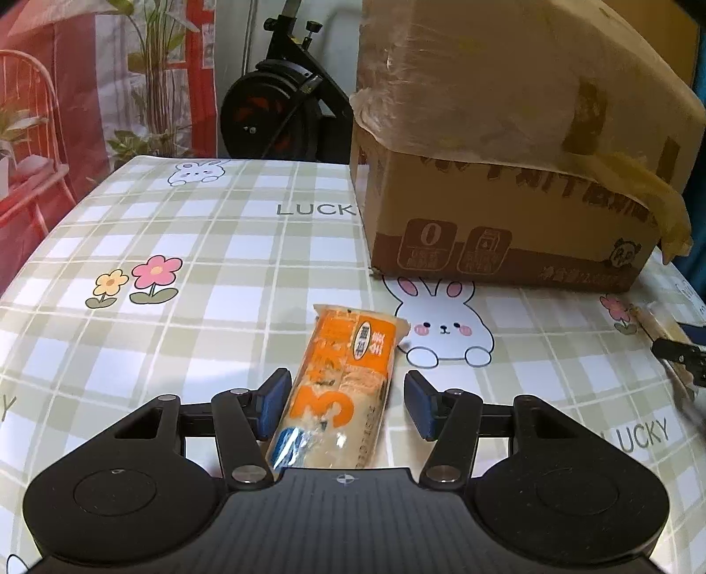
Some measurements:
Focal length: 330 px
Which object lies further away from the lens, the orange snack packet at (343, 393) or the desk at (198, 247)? The desk is further.
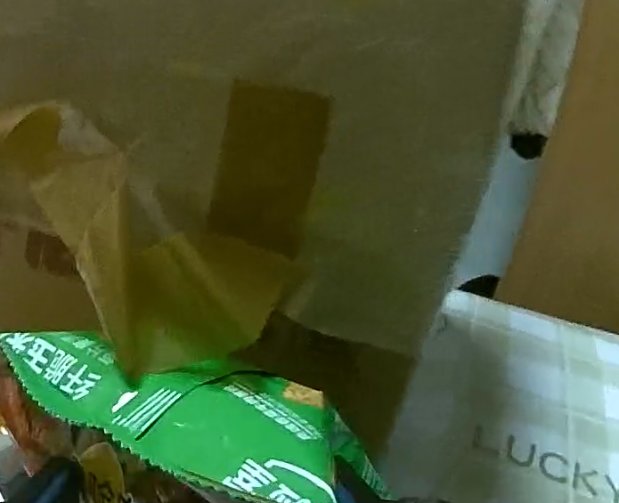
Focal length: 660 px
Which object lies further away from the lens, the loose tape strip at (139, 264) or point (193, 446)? The loose tape strip at (139, 264) is further.
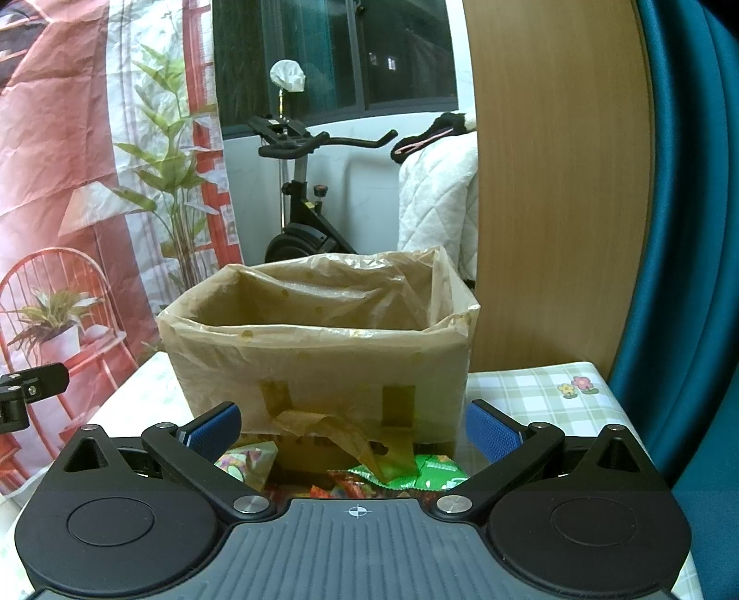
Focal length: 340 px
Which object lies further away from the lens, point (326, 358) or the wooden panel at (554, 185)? The wooden panel at (554, 185) is further.
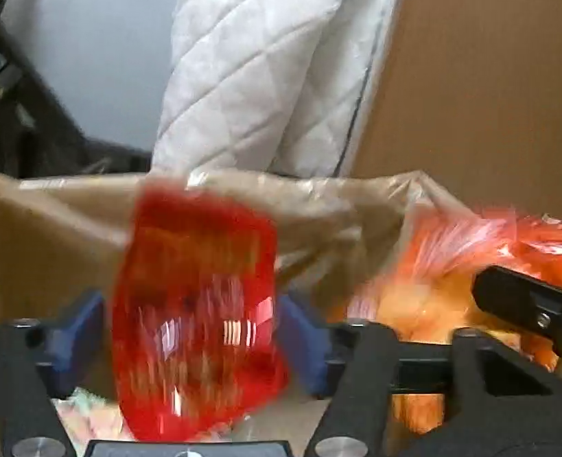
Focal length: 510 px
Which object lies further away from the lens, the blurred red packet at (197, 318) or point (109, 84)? Point (109, 84) is further.
